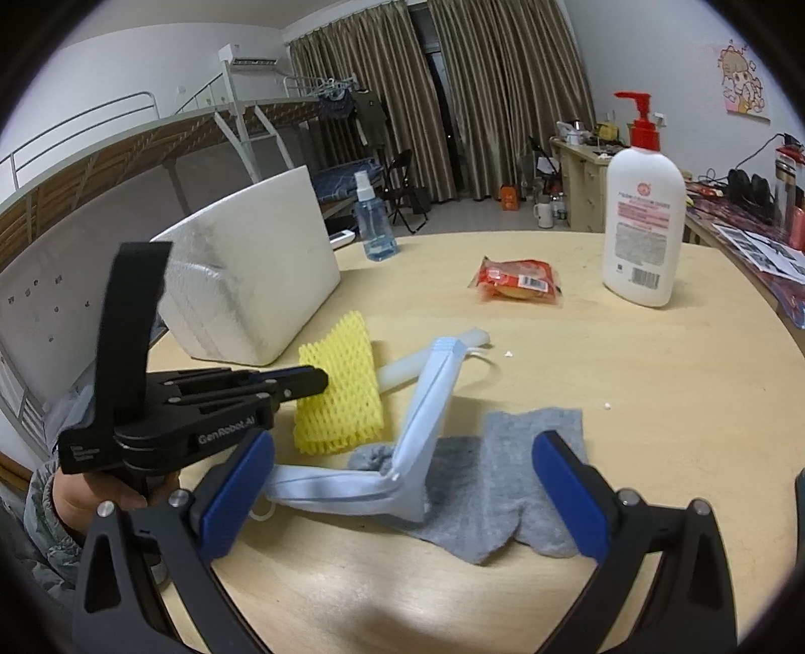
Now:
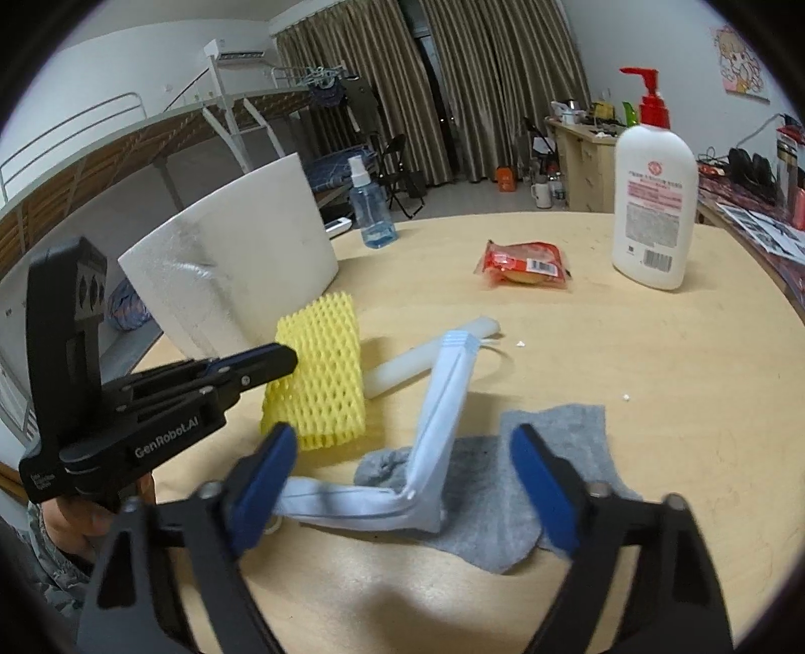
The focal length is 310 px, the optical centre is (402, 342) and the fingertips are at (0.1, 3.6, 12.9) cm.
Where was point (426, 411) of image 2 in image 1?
[413, 406]
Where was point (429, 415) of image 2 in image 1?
[415, 409]
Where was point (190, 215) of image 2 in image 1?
[204, 218]
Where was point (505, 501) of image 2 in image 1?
[484, 493]
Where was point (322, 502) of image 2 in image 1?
[314, 486]
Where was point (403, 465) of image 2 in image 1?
[391, 457]
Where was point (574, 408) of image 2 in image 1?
[553, 411]
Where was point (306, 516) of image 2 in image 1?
[298, 500]
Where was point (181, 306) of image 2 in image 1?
[190, 305]
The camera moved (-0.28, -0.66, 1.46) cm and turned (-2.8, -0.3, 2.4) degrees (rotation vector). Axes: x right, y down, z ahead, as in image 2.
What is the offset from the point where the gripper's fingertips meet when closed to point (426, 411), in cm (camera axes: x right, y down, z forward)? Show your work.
Same point in image 1: (413, 406)
Lens distortion: small
Without the rotation = (413, 406) rotated by (2.8, 0.3, -2.4) degrees = (417, 390)
Parallax in y = 390 - 411 = -21 px
Pixels from centre = 390 - 342 = 48 px
Depth = (focal length * move down - pixels from centre * move ahead) / parallax = (310 * (-0.66) - 48 * 1.46) / (-21) = (-204.6 - 70.08) / (-21) = -274.68 / (-21) = 13.1 cm
Right of the camera = (x - centre x) * depth / focal length = (426 - 402) * 13.1 / 310 = 1.0 cm
Down from the camera = (y - centre y) * depth / focal length = (411 - 342) * 13.1 / 310 = 2.9 cm
Offset = (right, down, depth) - fingertips = (1.0, 2.9, 13.1) - (0.1, 3.6, 12.9) = (0.9, -0.7, 0.2) cm
Is that point where the fingertips would close? yes
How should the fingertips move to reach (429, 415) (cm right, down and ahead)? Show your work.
Same point in image 1: (415, 409)
Lens distortion: small
Without the rotation = (415, 409) rotated by (2.8, 0.3, -2.4) degrees = (419, 393)
Parallax in y = 393 - 415 = -22 px
Pixels from centre = 393 - 342 = 51 px
Depth = (focal length * move down - pixels from centre * move ahead) / parallax = (310 * (-0.66) - 51 * 1.46) / (-22) = (-204.6 - 74.46) / (-22) = -279.06 / (-22) = 12.7 cm
Right of the camera = (x - centre x) * depth / focal length = (429 - 402) * 12.7 / 310 = 1.1 cm
Down from the camera = (y - centre y) * depth / focal length = (415 - 342) * 12.7 / 310 = 3.0 cm
Offset = (right, down, depth) - fingertips = (1.1, 3.0, 12.7) - (0.1, 3.6, 12.9) = (1.0, -0.6, -0.2) cm
Is that point where the fingertips would close? yes
